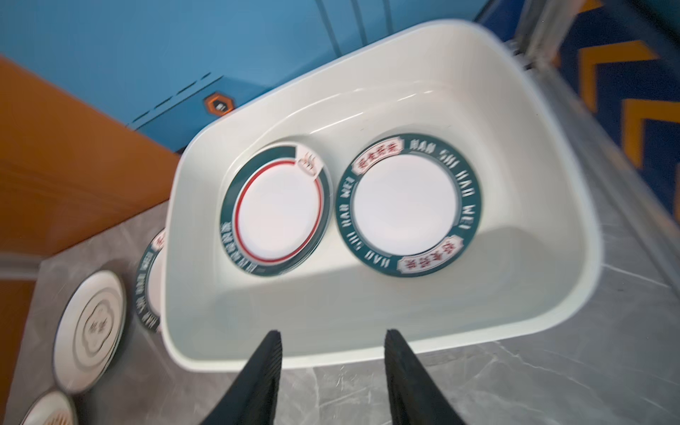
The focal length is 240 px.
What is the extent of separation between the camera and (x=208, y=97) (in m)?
0.346

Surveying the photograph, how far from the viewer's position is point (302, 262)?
1.068ft

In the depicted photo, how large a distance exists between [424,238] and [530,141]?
5.50 inches

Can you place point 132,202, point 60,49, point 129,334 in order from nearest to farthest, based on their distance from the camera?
point 60,49 → point 129,334 → point 132,202

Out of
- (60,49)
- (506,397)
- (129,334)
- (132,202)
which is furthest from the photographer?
(132,202)

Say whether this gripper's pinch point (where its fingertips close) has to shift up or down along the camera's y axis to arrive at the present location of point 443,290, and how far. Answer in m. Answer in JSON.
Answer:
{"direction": "down", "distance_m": 0.041}

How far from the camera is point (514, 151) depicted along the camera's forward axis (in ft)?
0.838

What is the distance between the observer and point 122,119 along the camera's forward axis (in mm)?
347

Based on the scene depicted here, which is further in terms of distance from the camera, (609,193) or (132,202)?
(132,202)

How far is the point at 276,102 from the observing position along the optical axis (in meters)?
0.360

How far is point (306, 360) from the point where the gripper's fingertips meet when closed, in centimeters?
15.9

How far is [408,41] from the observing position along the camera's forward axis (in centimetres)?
29.5

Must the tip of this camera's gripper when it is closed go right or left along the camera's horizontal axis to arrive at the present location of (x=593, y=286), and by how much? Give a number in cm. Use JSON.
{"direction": "right", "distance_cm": 18.8}

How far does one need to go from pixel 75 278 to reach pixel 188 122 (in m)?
0.496

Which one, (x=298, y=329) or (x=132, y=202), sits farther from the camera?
(x=132, y=202)

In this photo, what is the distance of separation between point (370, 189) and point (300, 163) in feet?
0.389

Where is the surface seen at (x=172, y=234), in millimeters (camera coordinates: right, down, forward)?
(-231, 39, 347)

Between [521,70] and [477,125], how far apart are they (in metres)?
0.082

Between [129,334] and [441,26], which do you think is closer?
[441,26]

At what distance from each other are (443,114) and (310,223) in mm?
239

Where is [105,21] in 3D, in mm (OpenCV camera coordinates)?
(-236, -181, 249)

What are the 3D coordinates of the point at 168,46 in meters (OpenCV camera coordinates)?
(-0.192, -0.176, 0.281)

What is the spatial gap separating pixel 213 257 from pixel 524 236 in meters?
0.428

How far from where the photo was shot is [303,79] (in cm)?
33.4

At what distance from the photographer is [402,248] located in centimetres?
30.3

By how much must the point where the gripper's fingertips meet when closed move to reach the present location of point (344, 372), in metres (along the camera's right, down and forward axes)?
(0.016, 0.142, 0.199)

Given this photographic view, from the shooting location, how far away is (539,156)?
220mm
